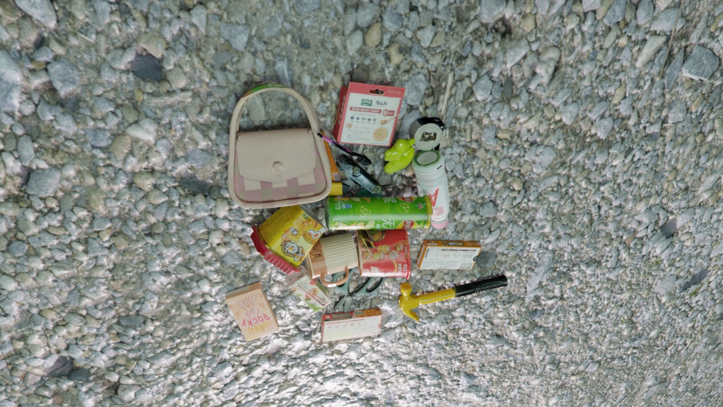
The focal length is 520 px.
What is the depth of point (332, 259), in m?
1.106
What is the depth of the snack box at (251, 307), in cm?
123.3
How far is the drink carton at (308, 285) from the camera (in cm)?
122.5
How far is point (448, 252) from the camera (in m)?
1.279
